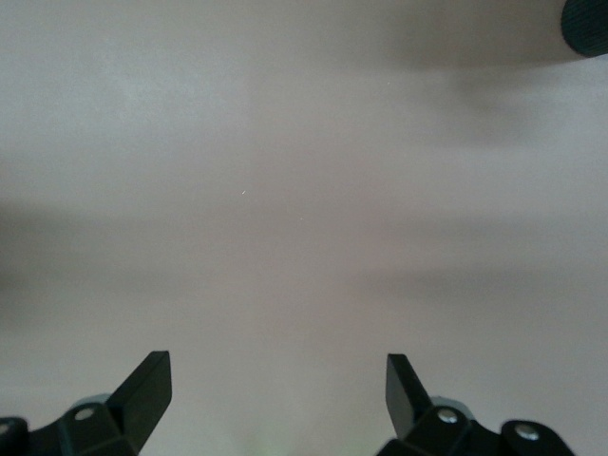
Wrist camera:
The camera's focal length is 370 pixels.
Euclidean distance the point at (x=292, y=386) to the point at (x=193, y=295) (centimetres): 22
camera range to the point at (x=118, y=102) (centimetres): 50
the point at (x=484, y=307) to the point at (x=460, y=239) straight line (centimetres): 12
the point at (x=340, y=272) observed depth (centimetres): 55
the point at (x=484, y=307) range from camera (centimetres): 56
the point at (x=460, y=239) depth from viewpoint (centimetres): 54
camera proximity the point at (x=82, y=27) vs the point at (x=292, y=386): point at (x=82, y=27)
